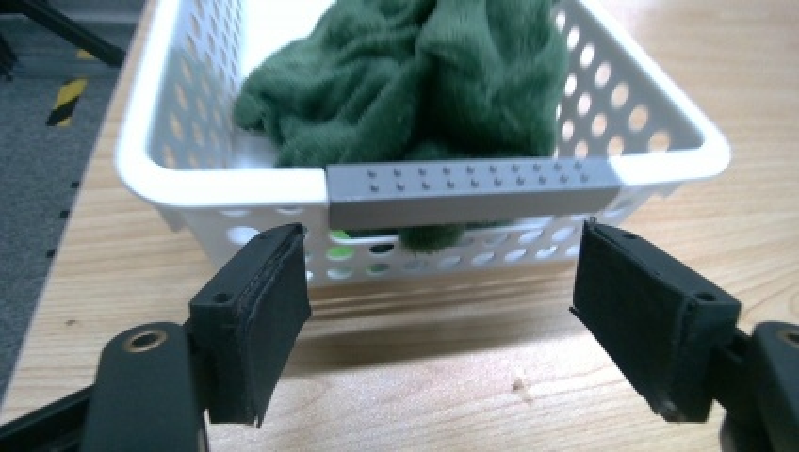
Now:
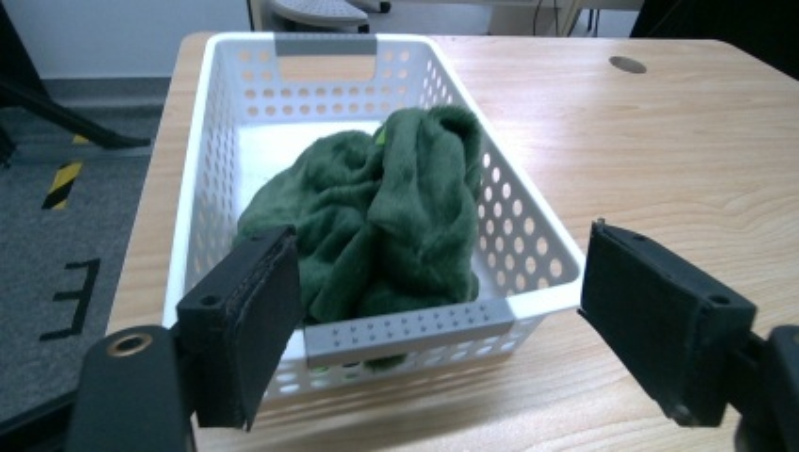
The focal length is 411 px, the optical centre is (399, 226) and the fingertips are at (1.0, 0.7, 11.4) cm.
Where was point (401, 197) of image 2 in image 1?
[466, 17]
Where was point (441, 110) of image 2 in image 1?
out of view
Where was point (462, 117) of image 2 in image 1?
out of view
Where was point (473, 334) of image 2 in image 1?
[560, 203]
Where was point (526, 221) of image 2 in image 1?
[616, 89]
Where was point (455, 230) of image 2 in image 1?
[542, 61]
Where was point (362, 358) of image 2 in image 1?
[405, 224]
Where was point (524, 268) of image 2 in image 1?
[606, 151]
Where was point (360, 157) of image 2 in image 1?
[401, 2]
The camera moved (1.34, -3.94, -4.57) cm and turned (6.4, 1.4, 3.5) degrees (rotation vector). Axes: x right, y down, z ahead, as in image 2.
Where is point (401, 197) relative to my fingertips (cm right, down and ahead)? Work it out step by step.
Match in image 1: (466, 17)
Lens distortion: small
With the camera's turn undone = (466, 17) rotated by (-6.4, -1.4, -3.5) degrees = (442, 69)
Parallax in y = 69 - 197 = -128 px
Pixels from centre = 69 - 226 = -157 px
Depth = (focal length · move down - pixels from centre · move ahead) / parallax = (411 · (-3.94) - (-157) · (-4.57)) / (-128) = (-1619.34 - 717.49) / (-128) = -2336.83 / (-128) = 18.3 cm
Right of the camera = (x - centre x) · depth / focal length = (401 - 399) · 18.3 / 411 = 0.1 cm
Down from the camera = (y - centre y) · depth / focal length = (197 - 226) · 18.3 / 411 = -1.3 cm
Offset = (right, down, depth) - fingertips = (0.1, -1.3, 18.3) - (1.0, 0.7, 11.4) = (-0.9, -2.0, 6.9) cm
If I closed now, would that point be between the fingertips? no
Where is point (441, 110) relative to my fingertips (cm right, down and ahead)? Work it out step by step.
Match in image 1: out of view, so can't triangulate
Depth by eye ≈ 20.1 cm
Right of the camera = (x - centre x) · depth / focal length = (441 - 399) · 20.1 / 411 = 2.1 cm
Down from the camera = (y - centre y) · depth / focal length = (110 - 226) · 20.1 / 411 = -5.7 cm
Offset = (right, down, depth) - fingertips = (2.1, -5.7, 20.1) - (1.0, 0.7, 11.4) = (1.1, -6.4, 8.7) cm
If I closed now, would that point be between the fingertips? no
